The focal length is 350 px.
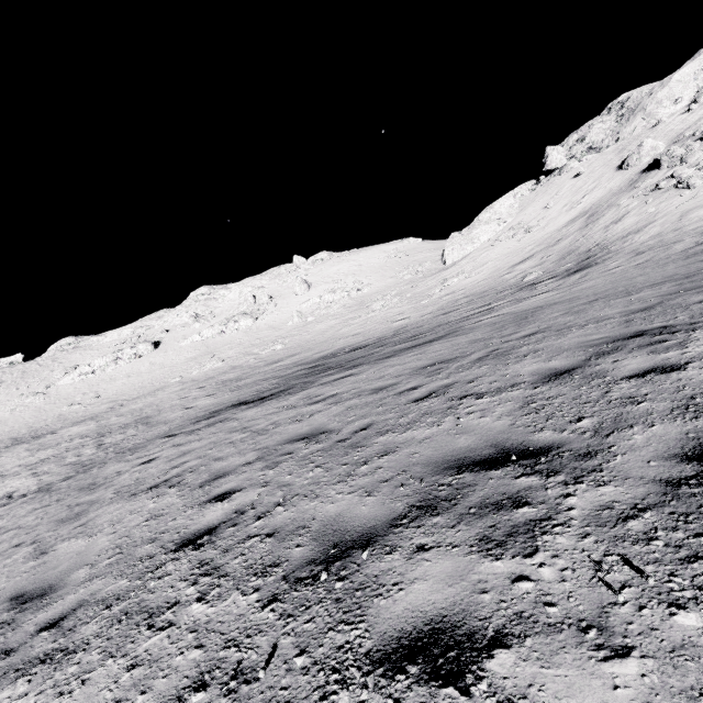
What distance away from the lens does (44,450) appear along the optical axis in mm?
24672

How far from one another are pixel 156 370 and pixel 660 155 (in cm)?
5572

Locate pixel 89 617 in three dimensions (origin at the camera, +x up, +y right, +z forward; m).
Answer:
(-2.50, -2.46, 3.30)

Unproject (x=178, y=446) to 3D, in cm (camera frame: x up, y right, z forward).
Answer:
(-302, -550, 1118)

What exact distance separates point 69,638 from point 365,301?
43.2m

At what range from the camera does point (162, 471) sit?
858 centimetres

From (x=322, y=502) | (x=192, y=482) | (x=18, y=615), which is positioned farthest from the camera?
(x=192, y=482)

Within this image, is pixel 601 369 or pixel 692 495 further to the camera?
pixel 601 369

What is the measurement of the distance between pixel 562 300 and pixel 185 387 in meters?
33.4

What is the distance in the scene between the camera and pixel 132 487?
828 centimetres

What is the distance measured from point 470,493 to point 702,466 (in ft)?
5.02

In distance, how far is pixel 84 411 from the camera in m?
38.2

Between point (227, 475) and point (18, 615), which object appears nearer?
point (18, 615)

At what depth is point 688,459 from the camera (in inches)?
96.4

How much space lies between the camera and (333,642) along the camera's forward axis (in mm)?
2012

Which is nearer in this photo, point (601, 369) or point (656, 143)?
point (601, 369)

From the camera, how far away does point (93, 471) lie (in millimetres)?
13117

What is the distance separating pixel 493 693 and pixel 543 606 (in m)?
0.49

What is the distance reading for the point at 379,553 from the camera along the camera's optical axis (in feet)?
8.52

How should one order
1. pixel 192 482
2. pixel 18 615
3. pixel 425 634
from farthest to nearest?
1. pixel 192 482
2. pixel 18 615
3. pixel 425 634

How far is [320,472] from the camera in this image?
457 cm

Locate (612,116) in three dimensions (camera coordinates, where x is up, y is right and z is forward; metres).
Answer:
(27.42, 30.50, 41.09)

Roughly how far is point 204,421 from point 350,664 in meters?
14.4
